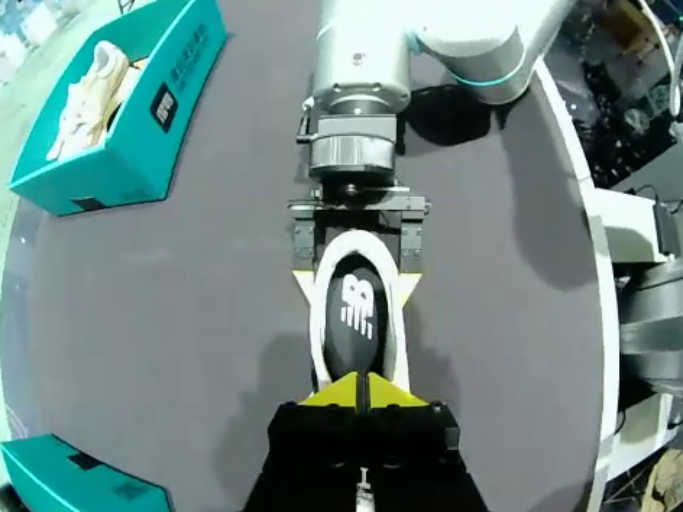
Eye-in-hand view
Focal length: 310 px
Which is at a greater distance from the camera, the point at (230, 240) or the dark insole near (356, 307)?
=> The more distant is the point at (230, 240).
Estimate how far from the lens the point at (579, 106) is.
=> The depth is 132 centimeters.
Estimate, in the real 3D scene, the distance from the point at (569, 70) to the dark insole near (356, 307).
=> I get 238 centimeters.
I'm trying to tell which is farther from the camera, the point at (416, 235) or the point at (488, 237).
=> The farther one is the point at (488, 237).
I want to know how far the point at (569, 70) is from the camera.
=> Estimated at 142 centimeters.
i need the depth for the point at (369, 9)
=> Roughly 22 centimeters.
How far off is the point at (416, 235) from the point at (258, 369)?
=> I get 22 centimeters.
